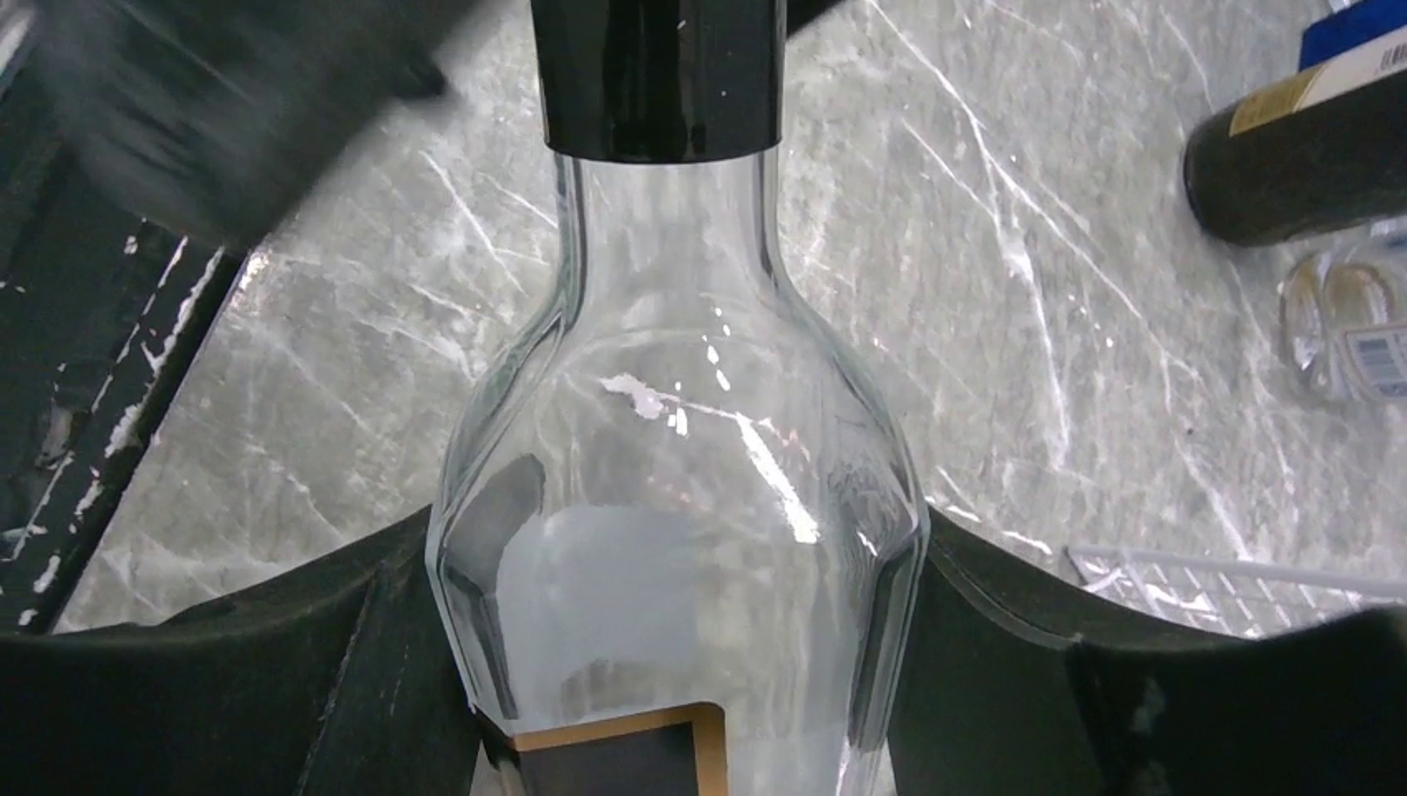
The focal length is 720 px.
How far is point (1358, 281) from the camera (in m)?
0.359
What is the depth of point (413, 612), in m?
0.093
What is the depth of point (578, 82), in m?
0.075
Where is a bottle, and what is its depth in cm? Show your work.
Location: (1296, 158)
Opposite edges: (1288, 78), (1324, 230)
Span in pixels = √((1324 − 1288)² + (230 − 78)²) = 156 px
Actual span ≈ 7.0 cm
Distance = focal length × actual span / span in pixels = 720 × 7.0 / 156 = 32.3 cm
